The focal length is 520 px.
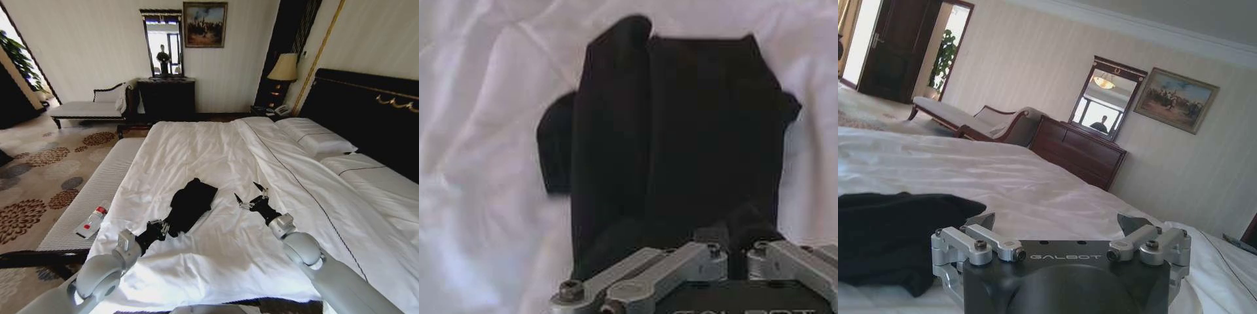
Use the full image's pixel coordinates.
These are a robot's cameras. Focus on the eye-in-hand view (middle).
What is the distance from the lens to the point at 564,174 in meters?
0.443

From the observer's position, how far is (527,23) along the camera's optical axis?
772 mm

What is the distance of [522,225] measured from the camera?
0.428 meters

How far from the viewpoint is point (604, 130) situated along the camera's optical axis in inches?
18.36

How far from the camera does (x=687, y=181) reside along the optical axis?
421 millimetres

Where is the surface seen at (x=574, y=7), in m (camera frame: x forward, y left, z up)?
(0.813, 0.083, 0.235)

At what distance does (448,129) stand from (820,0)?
21.70 inches

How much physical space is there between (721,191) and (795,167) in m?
0.089

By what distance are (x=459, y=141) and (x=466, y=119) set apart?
1.83 inches

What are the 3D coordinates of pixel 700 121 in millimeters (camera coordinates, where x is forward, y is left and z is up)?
(469, -66, 32)

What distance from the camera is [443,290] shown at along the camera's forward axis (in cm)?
38.8

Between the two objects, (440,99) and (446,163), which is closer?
(446,163)

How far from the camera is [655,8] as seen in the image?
2.539 feet

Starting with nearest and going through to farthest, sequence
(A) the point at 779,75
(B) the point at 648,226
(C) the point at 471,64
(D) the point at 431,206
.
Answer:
(B) the point at 648,226 < (D) the point at 431,206 < (A) the point at 779,75 < (C) the point at 471,64

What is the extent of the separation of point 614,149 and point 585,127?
3.8cm

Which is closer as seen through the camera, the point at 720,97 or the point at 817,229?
the point at 817,229

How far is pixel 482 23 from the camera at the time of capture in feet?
2.597

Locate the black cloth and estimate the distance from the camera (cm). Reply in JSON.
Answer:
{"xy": [671, 132], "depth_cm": 46.1}
